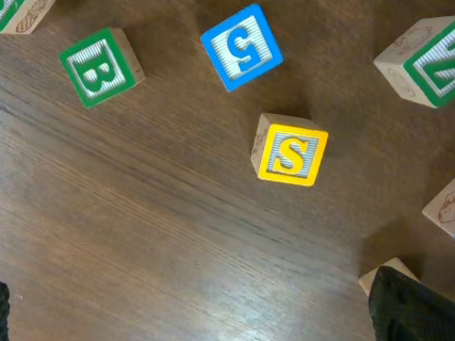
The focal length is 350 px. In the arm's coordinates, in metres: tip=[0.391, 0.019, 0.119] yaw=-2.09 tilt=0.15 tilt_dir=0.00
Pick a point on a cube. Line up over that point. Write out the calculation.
Cube: pixel (437, 60)
Where the gripper would land: (192, 161)
Error right in the image ≈ 0.112 m
Error up in the image ≈ 0.062 m
Image right, in the arm's axes = (cos(yaw), sin(yaw)) = (cos(-2.09), sin(-2.09)) = (-0.496, -0.868)
Image up, in the arm's axes = (-sin(yaw), cos(yaw)) = (0.868, -0.496)
Move = error right * image right + error up * image up = 0.112 * (-0.496, -0.868) + 0.062 * (0.868, -0.496) = (-0.002, -0.128) m
New position = tip + move = (0.391, 0.019) + (-0.002, -0.128) = (0.389, -0.109) m
Distance to move = sqrt((-0.002)^2 + (-0.128)^2) = 0.128 m
Lined up before moving (within 0.02 m)? 0.128 >= 0.02, so no
